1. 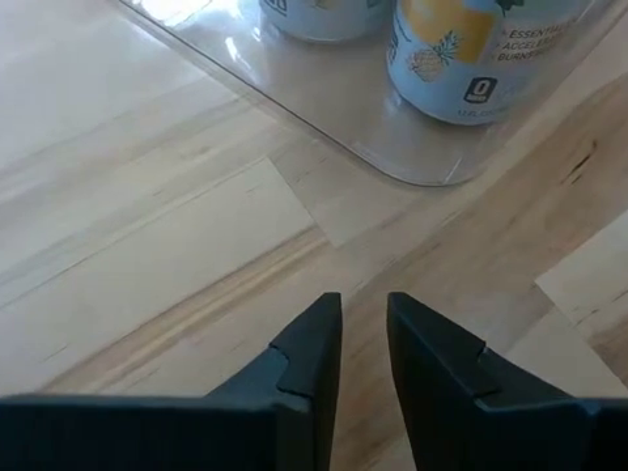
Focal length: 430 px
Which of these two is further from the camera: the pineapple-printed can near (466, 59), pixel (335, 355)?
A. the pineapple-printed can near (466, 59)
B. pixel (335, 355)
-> A
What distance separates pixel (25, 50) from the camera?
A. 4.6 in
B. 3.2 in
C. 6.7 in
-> C
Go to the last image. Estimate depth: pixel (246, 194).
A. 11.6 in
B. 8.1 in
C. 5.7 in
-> C
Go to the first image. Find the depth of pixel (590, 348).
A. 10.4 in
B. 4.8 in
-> B
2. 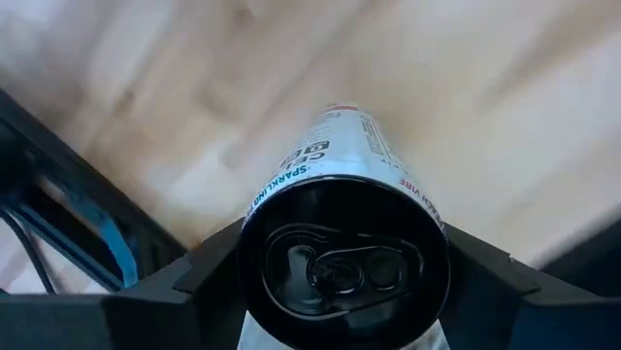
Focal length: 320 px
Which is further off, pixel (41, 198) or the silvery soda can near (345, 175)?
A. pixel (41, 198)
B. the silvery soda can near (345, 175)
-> A
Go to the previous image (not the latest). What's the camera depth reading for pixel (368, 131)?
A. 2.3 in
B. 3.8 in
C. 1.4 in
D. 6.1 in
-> D
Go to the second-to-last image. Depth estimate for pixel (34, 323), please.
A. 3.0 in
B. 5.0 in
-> B
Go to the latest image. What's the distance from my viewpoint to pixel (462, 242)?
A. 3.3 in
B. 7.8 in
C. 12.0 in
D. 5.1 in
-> A
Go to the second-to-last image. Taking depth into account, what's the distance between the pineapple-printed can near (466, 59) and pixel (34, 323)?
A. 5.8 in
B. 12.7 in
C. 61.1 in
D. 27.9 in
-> A
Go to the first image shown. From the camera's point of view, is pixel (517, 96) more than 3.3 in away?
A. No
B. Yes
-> B
